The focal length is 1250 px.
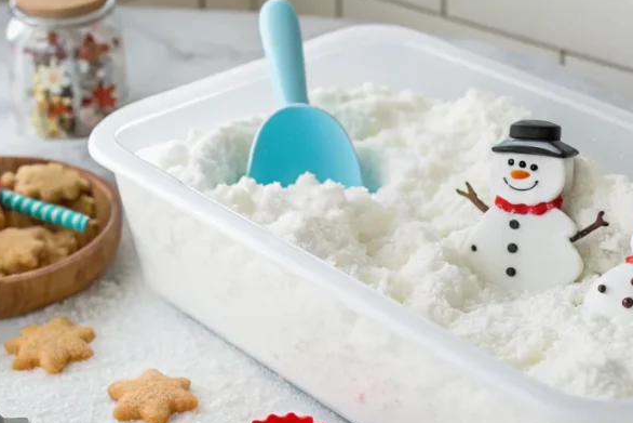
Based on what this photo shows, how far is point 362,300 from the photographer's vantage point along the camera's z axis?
764mm

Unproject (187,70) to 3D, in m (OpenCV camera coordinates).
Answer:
(-0.14, -0.15, 1.37)

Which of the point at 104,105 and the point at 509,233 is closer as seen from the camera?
the point at 509,233

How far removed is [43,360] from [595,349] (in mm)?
405

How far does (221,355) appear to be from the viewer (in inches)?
36.5

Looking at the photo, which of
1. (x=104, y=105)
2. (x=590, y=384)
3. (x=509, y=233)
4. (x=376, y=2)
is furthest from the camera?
(x=376, y=2)

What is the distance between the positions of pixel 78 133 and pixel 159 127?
23cm

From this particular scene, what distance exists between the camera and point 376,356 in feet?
2.54

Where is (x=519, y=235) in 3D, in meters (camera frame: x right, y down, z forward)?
(0.14, 0.02, 0.88)

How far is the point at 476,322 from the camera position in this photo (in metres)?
0.80

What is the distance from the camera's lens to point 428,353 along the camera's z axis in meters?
0.73

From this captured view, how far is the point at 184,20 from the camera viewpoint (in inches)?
58.3

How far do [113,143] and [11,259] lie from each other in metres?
0.12

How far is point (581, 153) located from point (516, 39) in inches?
20.0

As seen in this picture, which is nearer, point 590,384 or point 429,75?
point 590,384

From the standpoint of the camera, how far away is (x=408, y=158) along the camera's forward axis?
1.01 metres

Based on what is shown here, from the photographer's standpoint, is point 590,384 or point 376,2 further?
point 376,2

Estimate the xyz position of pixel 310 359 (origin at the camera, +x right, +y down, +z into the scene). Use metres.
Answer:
(0.00, 0.10, 0.84)

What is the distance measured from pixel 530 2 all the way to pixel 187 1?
514 mm

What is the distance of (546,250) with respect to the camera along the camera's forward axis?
88 centimetres

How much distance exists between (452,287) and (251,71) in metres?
0.34

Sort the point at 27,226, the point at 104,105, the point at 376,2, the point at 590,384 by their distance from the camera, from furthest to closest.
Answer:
the point at 376,2, the point at 104,105, the point at 27,226, the point at 590,384

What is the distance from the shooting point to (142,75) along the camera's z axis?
1.36 m
